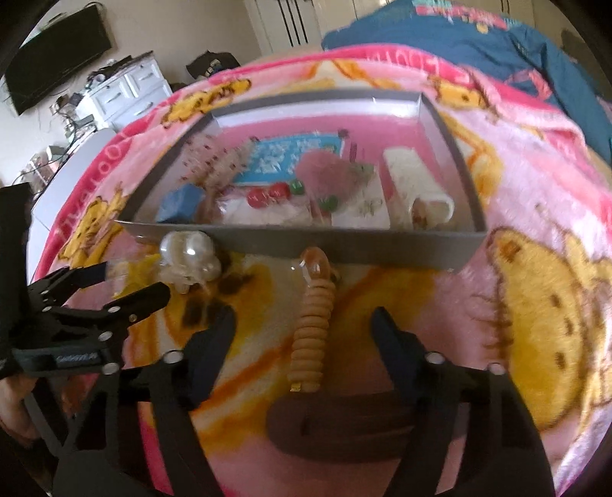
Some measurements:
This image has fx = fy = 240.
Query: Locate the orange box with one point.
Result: can't see any orange box
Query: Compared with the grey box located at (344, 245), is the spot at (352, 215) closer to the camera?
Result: no
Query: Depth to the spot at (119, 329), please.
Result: 92 mm
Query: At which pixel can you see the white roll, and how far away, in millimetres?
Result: (417, 187), 121 mm
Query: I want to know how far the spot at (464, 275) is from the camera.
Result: 127 mm
